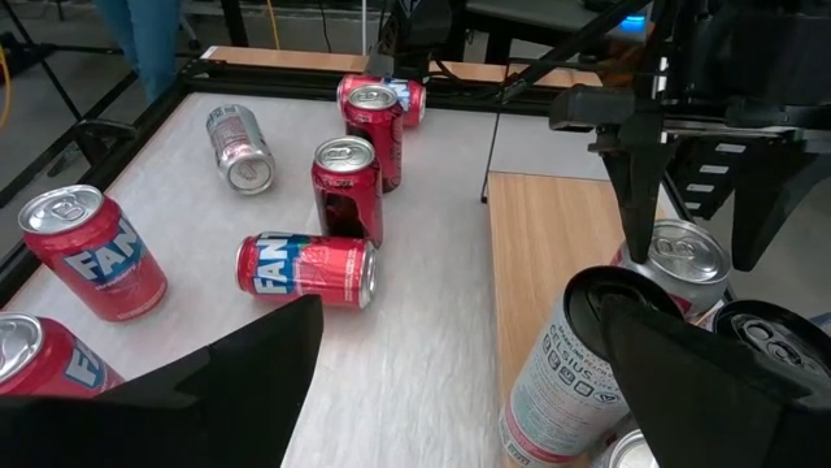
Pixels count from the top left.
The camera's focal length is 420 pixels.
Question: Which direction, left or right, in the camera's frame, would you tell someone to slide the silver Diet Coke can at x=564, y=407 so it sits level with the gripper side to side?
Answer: Left

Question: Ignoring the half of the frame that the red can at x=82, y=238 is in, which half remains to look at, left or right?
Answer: Right

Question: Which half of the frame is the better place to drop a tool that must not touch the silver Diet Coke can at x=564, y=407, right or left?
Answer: Left

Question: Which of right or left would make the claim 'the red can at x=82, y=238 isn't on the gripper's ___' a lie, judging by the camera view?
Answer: Left

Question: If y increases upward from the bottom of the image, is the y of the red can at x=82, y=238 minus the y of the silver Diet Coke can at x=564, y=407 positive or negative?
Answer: Positive

